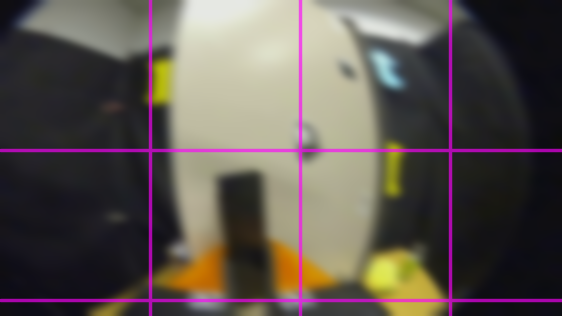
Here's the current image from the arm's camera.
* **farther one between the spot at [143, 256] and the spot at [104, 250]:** The spot at [143, 256]
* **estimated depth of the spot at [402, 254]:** 65.1cm
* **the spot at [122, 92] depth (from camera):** 78.0cm
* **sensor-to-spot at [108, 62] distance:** 67.0cm
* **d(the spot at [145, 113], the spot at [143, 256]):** 94.0cm
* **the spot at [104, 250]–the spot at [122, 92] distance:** 102.2cm
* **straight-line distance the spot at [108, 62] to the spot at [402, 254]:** 193.5cm
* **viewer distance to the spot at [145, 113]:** 81.3cm
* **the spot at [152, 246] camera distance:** 82.0cm
